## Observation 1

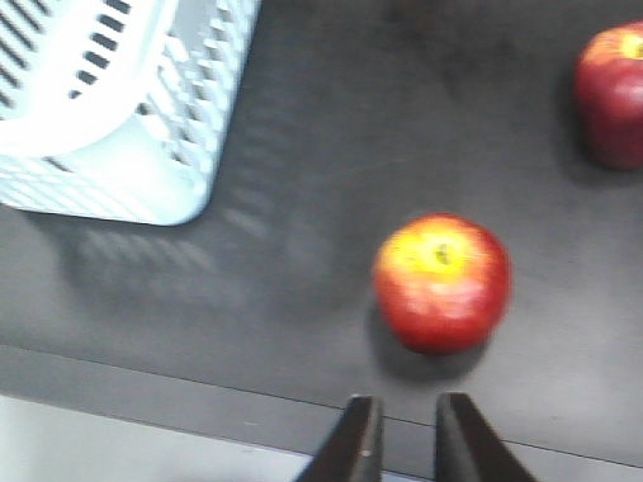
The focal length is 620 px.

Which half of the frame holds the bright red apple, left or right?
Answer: right
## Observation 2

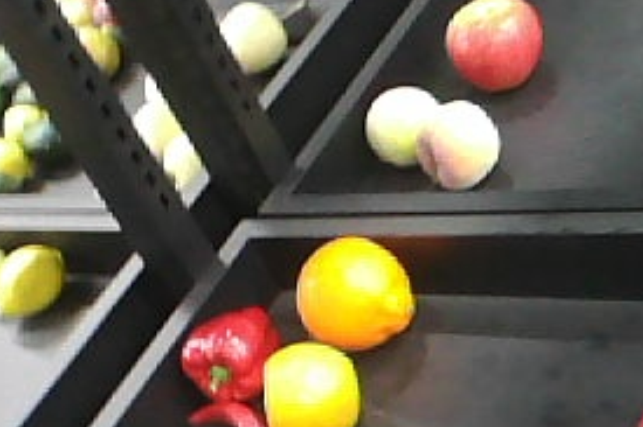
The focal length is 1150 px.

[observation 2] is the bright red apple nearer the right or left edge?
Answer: right
